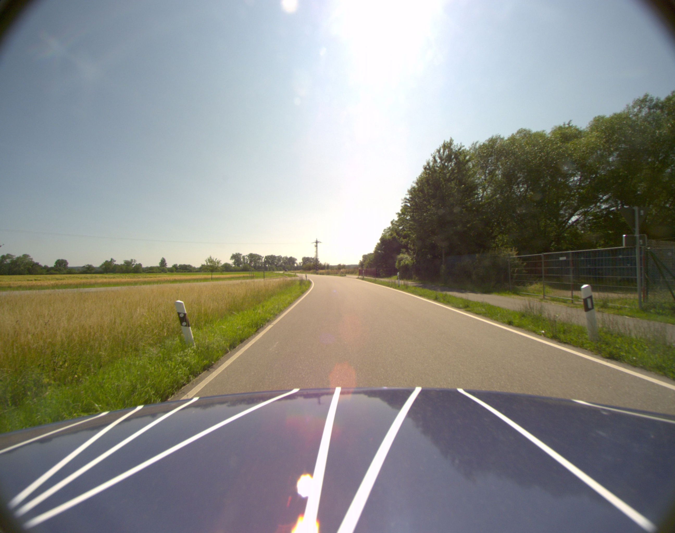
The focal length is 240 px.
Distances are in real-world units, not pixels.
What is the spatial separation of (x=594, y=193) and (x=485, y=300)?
23.3 meters

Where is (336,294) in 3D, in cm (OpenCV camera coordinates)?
(-17, 158, 1485)

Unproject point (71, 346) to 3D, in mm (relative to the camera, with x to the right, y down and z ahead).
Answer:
(-4660, 1343, 4128)

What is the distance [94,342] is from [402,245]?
3336cm

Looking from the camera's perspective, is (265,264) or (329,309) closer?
(329,309)

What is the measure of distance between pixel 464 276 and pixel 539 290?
5.77m

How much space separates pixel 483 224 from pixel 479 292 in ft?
34.3

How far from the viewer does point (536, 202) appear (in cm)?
2066

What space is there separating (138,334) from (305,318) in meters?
4.27

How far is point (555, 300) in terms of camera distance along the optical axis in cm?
989

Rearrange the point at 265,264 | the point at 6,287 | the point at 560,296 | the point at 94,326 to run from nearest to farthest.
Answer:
1. the point at 94,326
2. the point at 560,296
3. the point at 6,287
4. the point at 265,264

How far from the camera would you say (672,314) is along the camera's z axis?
600 centimetres

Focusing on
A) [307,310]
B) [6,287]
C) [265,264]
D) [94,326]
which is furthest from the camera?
[265,264]

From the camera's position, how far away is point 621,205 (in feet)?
72.6

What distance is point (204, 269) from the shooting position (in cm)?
4050

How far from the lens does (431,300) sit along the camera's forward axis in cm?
1079

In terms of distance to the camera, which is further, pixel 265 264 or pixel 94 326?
pixel 265 264

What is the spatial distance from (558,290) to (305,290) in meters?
15.3

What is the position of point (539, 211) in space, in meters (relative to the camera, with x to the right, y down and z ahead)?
(15.98, -4.57, 18.89)

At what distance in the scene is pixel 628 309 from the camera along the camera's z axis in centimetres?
691

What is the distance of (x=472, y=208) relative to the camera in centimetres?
1894

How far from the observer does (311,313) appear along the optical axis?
349 inches
